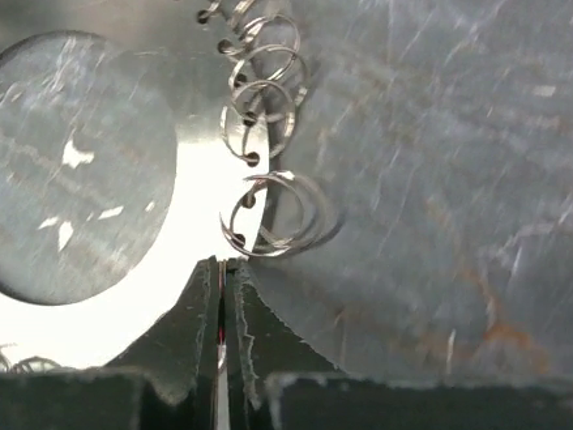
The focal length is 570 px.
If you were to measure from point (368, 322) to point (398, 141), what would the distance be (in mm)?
49

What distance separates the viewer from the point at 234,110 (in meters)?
0.163

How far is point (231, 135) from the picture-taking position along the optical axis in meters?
0.162

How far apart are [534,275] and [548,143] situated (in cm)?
3.3

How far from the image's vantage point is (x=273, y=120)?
16.1 centimetres

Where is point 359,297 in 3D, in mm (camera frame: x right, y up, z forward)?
(19, -22, 154)

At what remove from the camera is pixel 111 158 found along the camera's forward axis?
0.558 ft

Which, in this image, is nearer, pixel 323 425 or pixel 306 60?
pixel 323 425

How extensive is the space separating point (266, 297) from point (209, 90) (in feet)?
0.205

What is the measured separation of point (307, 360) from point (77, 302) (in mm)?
108

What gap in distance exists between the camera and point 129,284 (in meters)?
0.165

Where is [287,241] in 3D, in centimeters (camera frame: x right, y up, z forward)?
(0.0, -0.7, 15.9)

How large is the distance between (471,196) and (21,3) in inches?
6.04

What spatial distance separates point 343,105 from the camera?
158 mm

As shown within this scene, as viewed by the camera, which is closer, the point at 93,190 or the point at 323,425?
the point at 323,425

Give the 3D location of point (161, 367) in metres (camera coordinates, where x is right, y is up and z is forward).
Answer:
(-0.018, -0.022, 0.079)

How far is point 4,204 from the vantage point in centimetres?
17.6

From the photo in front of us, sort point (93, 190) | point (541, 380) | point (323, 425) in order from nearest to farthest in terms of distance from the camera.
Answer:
point (323, 425), point (541, 380), point (93, 190)

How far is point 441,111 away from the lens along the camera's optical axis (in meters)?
0.153

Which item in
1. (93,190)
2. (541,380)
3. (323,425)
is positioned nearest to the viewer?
(323,425)

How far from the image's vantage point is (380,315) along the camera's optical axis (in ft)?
0.503

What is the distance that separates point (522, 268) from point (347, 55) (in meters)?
0.072

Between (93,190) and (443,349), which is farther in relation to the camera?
(93,190)
